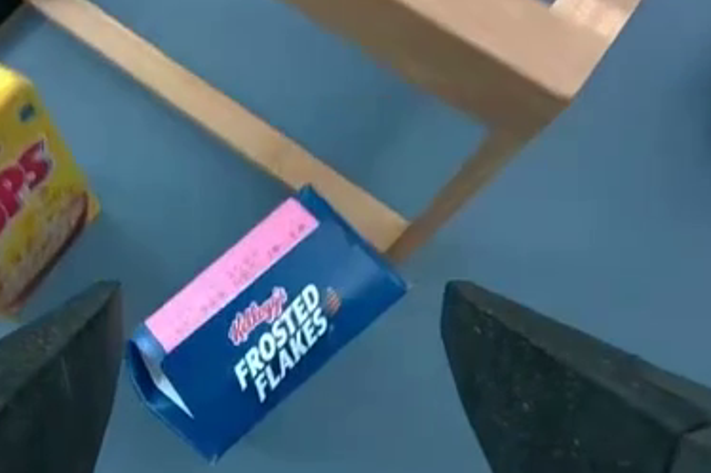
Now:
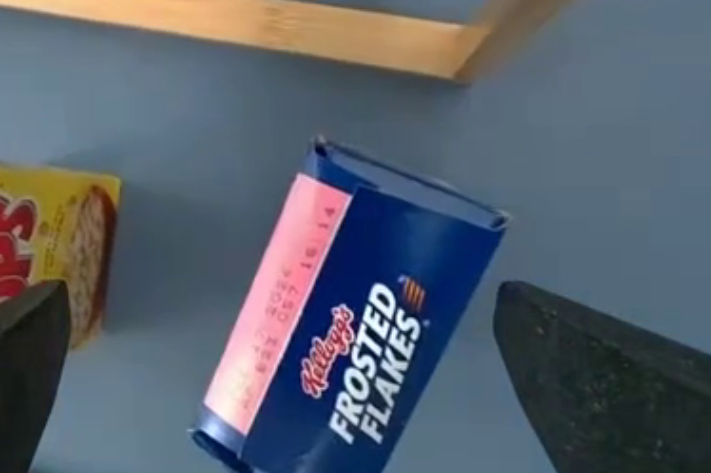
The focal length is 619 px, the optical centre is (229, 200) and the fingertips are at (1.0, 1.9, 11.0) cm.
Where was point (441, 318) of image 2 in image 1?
[343, 329]
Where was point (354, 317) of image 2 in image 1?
[286, 300]
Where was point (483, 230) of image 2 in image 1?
[394, 285]
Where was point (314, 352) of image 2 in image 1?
[248, 312]
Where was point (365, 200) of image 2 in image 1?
[328, 230]
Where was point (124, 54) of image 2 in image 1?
[160, 132]
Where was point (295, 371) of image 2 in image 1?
[228, 319]
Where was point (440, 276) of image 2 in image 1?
[355, 300]
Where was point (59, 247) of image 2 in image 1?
[41, 216]
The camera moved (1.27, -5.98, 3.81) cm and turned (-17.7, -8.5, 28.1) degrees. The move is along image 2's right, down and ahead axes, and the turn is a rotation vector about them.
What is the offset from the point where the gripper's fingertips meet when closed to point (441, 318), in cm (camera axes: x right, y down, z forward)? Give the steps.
In image 1: (343, 329)
Lens distortion: small
With the camera's turn undone = (343, 329) rotated by (17.7, 8.5, -28.1) degrees = (441, 50)
Disparity in y = 50 − 318 = -268 px
Pixels from centre = 50 − 200 = -150 px
Depth = (focal length × move down − pixels from centre × move ahead) ÷ disparity = (619 × (-5.98) − (-150) × 3.81) ÷ (-268) = (-3701.62 − (-571.5)) ÷ (-268) = -3130.12 ÷ (-268) = 11.7 cm
Right of the camera = (x − centre x) × depth ÷ focal length = (441 − 229) × 11.7 ÷ 619 = 4.0 cm
Down from the camera = (y − centre y) × depth ÷ focal length = (318 − 200) × 11.7 ÷ 619 = 2.2 cm
From the fingertips = (right, down, depth) − fingertips = (4.0, 2.2, 11.7) − (1.0, 1.9, 11.0) = (3.0, 0.3, 0.7) cm
Would the fingertips close on that exact spot? maybe
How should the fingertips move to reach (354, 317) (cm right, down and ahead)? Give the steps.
In image 1: (286, 300)
Lens distortion: small
With the camera's turn undone = (286, 300) rotated by (17.7, 8.5, -28.1) degrees = (373, 52)
Disparity in y = 52 − 317 = -265 px
Pixels from centre = 52 − 200 = -148 px
Depth = (focal length × move down − pixels from centre × move ahead) ÷ disparity = (619 × (-5.98) − (-148) × 3.81) ÷ (-265) = (-3701.62 − (-563.88)) ÷ (-265) = -3137.74 ÷ (-265) = 11.8 cm
Right of the camera = (x − centre x) × depth ÷ focal length = (354 − 229) × 11.8 ÷ 619 = 2.4 cm
Down from the camera = (y − centre y) × depth ÷ focal length = (317 − 200) × 11.8 ÷ 619 = 2.2 cm
From the fingertips = (right, down, depth) − fingertips = (2.4, 2.2, 11.8) − (1.0, 1.9, 11.0) = (1.4, 0.3, 0.8) cm
Would the fingertips close on that exact spot? maybe
